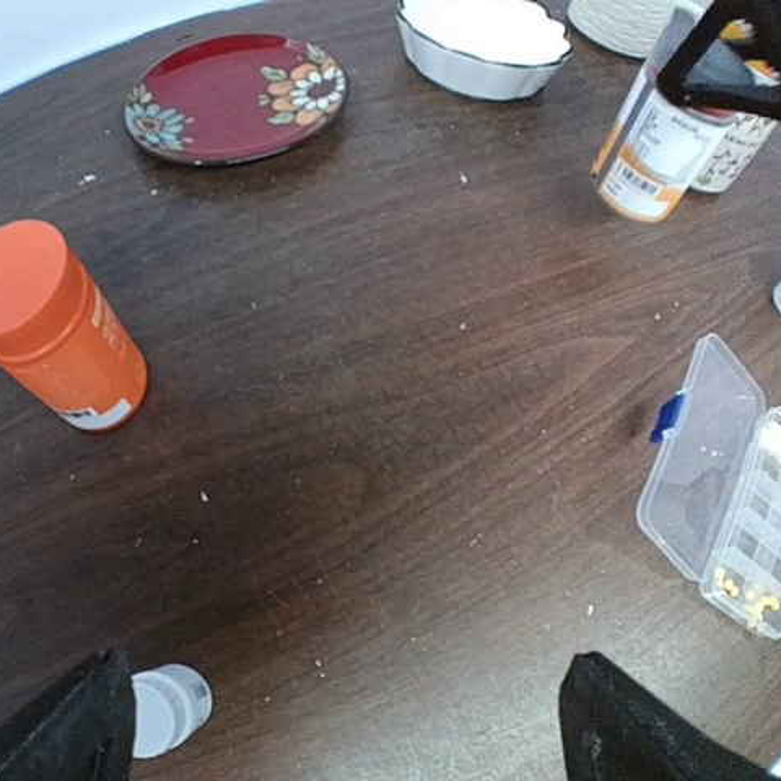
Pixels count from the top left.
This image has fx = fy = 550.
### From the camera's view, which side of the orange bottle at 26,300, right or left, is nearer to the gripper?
Right.

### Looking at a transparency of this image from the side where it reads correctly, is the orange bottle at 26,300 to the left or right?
Left.

